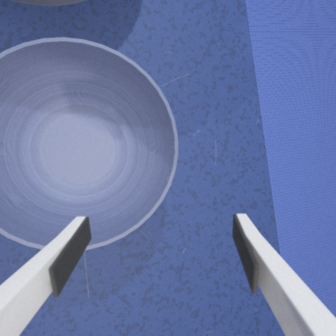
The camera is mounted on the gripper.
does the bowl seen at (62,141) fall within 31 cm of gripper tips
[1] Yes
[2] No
1
